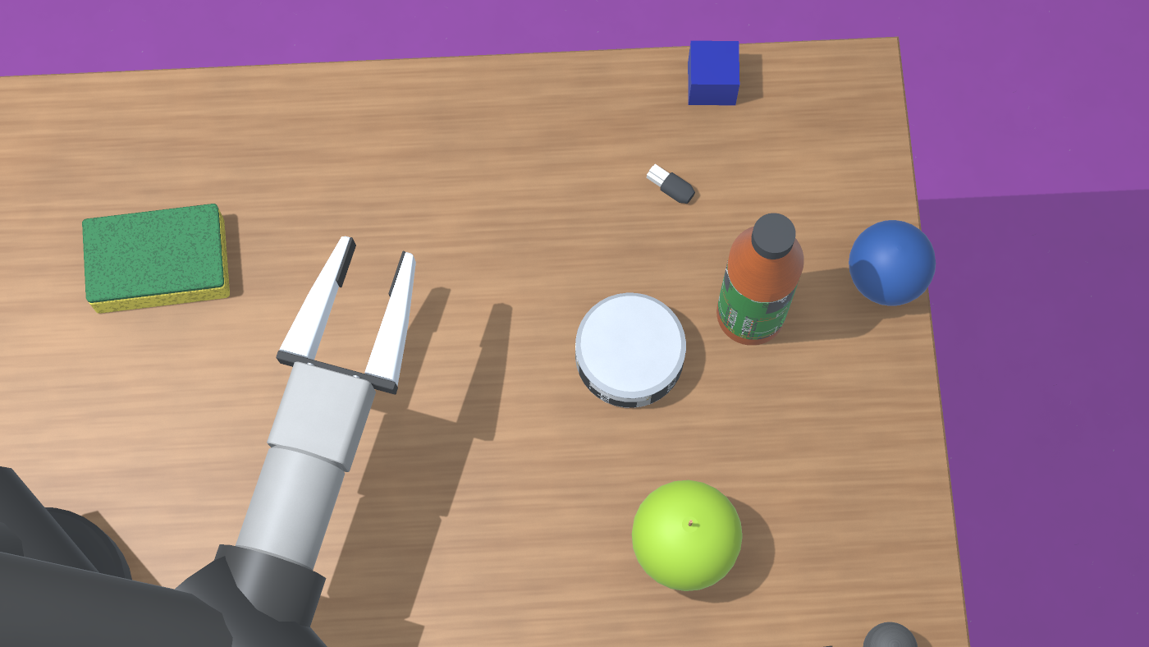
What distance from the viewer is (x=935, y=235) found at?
2.20 metres

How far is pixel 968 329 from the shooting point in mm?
2166

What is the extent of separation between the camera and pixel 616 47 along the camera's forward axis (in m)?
2.28

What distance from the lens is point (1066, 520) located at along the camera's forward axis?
2.10 meters

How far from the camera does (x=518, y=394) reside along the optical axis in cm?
143.3

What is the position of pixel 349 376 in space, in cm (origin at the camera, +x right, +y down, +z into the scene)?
(-15.7, 3.7, 128.2)

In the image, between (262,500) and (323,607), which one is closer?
(262,500)

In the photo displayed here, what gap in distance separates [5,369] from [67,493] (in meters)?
0.11

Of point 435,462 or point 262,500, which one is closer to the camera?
point 262,500

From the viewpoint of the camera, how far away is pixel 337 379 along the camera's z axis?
1282mm

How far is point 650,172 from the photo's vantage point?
1.48 meters

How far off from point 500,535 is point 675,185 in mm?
314

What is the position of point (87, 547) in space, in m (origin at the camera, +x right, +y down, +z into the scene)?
(-0.359, 0.165, 1.359)

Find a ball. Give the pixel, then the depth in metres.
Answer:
[892,263], 1.400 metres

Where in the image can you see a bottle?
(760, 281)

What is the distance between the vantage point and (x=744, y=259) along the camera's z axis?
1.32 m

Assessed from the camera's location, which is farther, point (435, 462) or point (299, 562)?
point (435, 462)

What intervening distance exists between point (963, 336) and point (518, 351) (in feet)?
2.88

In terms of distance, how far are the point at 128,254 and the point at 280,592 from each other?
350 millimetres
